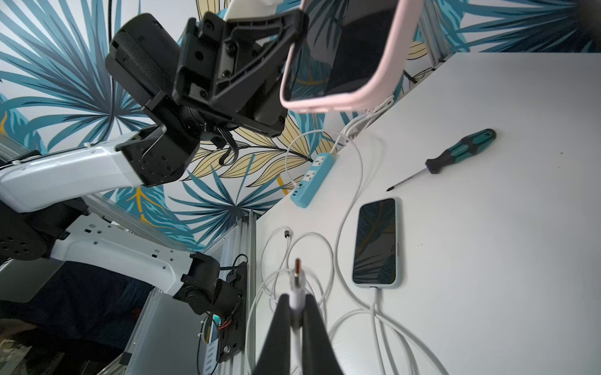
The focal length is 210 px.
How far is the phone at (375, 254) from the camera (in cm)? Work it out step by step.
Actual span: about 14.5 cm
Endpoints: (374, 201), (376, 286)
Span in the image = sqrt((376 - 374)^2 + (286 - 201)^2) = 85 px
Distance = focal length * actual span / span in the image = 210 * 14.5 / 85 = 35.8 cm
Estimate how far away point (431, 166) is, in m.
0.359
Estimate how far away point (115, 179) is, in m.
0.268
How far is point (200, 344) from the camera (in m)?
0.495
